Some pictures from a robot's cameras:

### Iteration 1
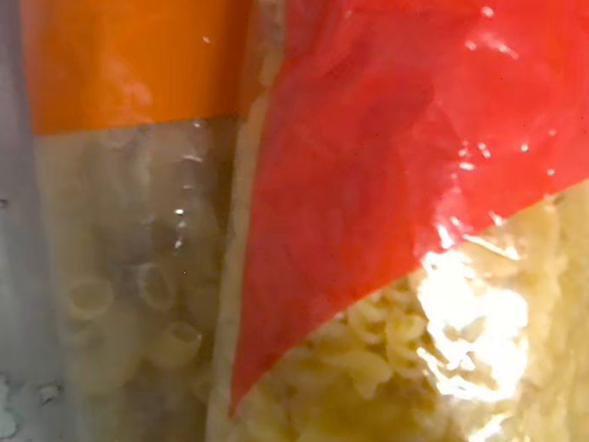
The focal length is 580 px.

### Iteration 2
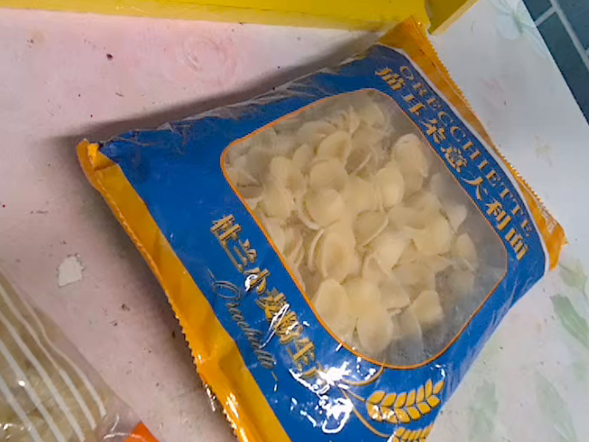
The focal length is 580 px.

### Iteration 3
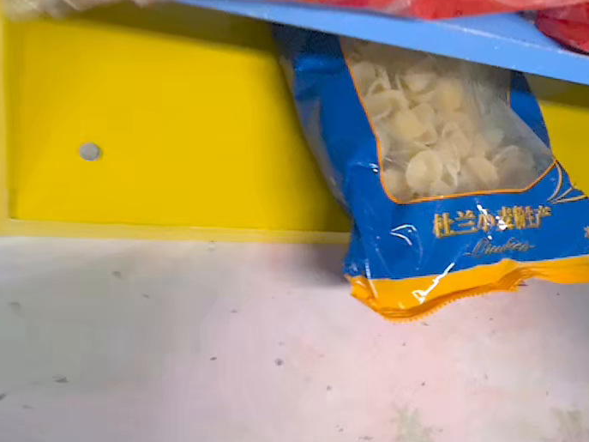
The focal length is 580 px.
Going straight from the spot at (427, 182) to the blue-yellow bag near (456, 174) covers 0.02 m.
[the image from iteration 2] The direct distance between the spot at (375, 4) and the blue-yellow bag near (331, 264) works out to 0.23 m.
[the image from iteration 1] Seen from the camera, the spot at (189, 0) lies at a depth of 0.10 m.
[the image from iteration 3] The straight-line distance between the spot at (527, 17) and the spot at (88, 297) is 0.21 m.
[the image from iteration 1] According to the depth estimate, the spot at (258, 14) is 0.09 m from the camera.
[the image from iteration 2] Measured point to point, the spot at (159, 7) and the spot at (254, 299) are 0.16 m apart.
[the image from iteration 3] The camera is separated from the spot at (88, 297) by 0.25 m.
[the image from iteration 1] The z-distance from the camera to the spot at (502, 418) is 0.09 m.
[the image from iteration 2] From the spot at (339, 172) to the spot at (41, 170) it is 0.13 m.
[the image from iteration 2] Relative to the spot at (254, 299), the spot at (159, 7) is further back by 0.07 m.
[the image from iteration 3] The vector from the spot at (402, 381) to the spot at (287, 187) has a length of 0.11 m.
